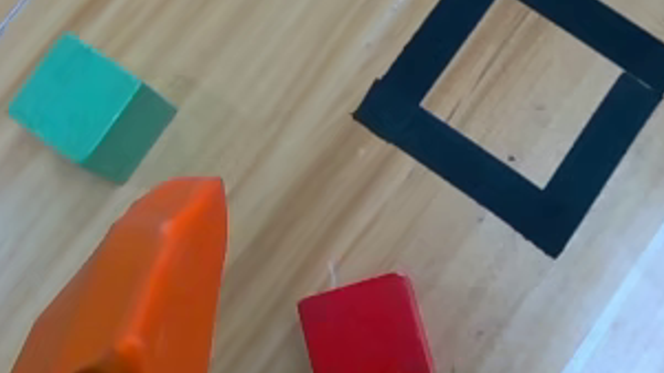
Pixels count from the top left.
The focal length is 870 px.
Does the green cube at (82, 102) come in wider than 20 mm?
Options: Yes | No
Yes
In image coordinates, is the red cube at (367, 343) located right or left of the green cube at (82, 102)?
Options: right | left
right
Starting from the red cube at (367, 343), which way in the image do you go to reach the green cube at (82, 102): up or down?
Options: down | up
up
